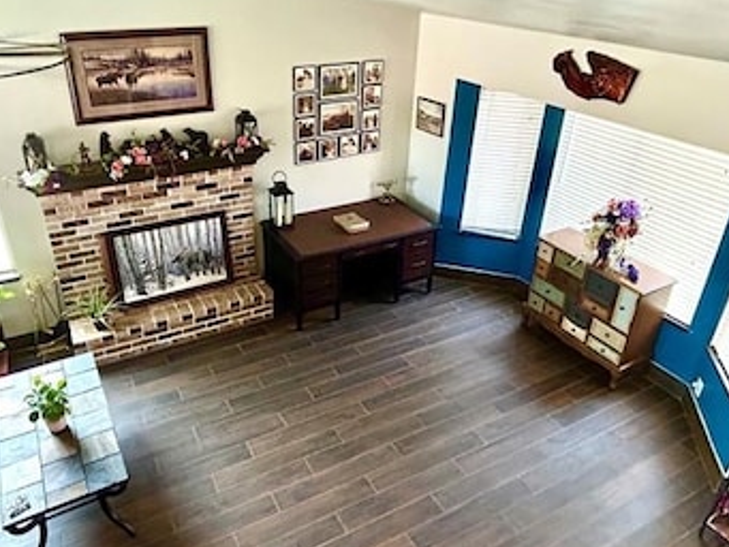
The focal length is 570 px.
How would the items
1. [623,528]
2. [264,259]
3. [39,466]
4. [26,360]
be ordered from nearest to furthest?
[39,466], [623,528], [26,360], [264,259]

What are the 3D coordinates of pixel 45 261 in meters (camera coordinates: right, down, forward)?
(-2.36, -0.09, 4.03)

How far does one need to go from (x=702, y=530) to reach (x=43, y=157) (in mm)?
4547

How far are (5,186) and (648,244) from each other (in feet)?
15.0

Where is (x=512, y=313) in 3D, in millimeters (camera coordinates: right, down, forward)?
(1257, 323, 5098)

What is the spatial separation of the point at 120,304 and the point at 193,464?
149 centimetres

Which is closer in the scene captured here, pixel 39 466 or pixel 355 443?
pixel 39 466

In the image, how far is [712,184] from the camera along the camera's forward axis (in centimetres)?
380

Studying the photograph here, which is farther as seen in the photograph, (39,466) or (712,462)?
(712,462)

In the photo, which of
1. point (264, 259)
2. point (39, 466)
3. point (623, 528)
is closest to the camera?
point (39, 466)

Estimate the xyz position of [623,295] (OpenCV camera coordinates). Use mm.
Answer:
(1762, 136, 4090)

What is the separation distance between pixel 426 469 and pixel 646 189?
2.52 meters

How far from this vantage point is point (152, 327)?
170 inches

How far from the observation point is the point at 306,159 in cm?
475

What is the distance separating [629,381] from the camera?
4407mm

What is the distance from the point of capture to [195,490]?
339cm

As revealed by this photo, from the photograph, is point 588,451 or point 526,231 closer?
point 588,451

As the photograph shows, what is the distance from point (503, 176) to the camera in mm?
5067

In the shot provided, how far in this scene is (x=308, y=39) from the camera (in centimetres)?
429

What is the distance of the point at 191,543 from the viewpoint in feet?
10.2

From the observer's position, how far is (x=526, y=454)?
3782 millimetres

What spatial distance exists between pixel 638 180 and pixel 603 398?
5.22 feet

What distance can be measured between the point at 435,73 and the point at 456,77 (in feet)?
0.81
